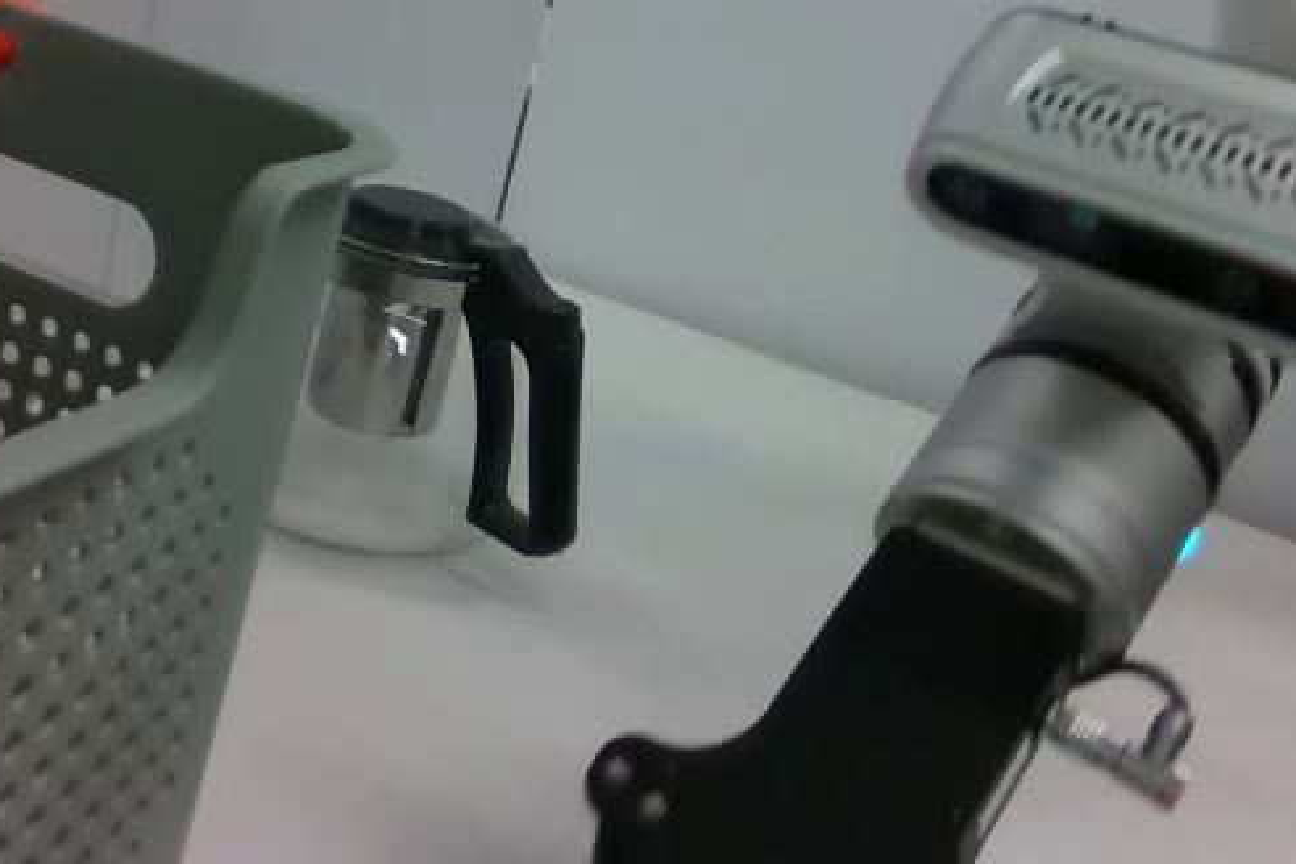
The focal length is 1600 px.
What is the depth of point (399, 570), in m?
0.574
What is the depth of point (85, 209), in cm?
65.4
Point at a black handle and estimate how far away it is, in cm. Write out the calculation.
Position in the image: (514, 309)
Opposite edges: (524, 248), (524, 554)
Size in the image = 554 - 248 = 306 px
Actual size ~ 10.8 cm
Distance from the camera = focal length * actual size / size in the image = 1600 * 10.8 / 306 = 56.5 cm
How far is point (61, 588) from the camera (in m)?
0.267
